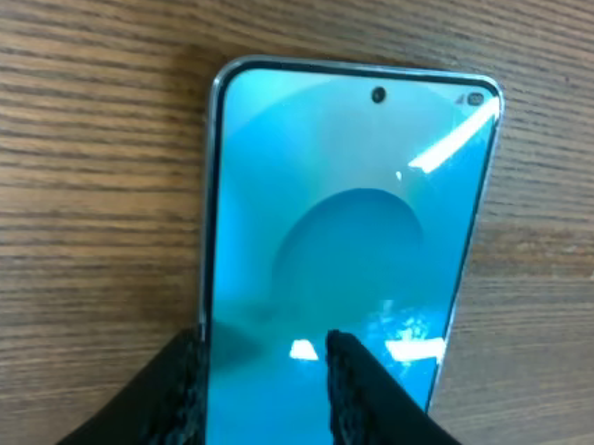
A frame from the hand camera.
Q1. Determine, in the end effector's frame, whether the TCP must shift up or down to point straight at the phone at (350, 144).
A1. up

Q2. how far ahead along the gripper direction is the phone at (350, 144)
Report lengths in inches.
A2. 0.7 in

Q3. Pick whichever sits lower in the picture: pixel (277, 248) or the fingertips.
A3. the fingertips

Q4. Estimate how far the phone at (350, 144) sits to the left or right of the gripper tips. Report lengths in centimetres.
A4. right: 1.7 cm

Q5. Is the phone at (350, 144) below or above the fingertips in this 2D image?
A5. above

